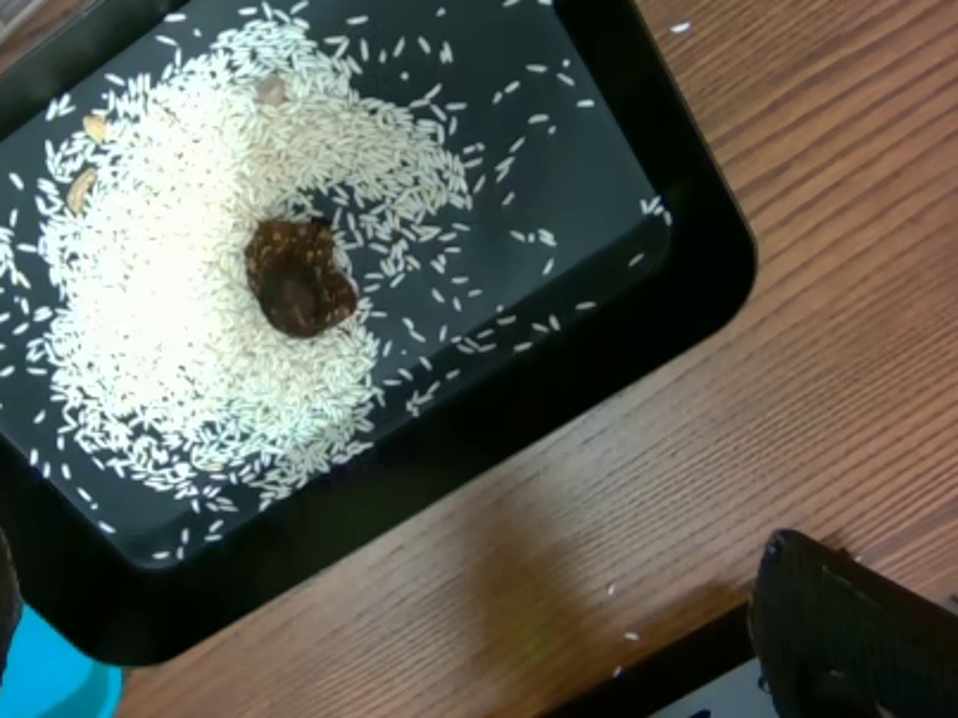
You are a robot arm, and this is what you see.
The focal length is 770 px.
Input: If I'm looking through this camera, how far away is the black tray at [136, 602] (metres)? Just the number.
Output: 0.303
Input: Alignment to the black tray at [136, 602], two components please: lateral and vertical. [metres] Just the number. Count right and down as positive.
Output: -0.098, 0.168
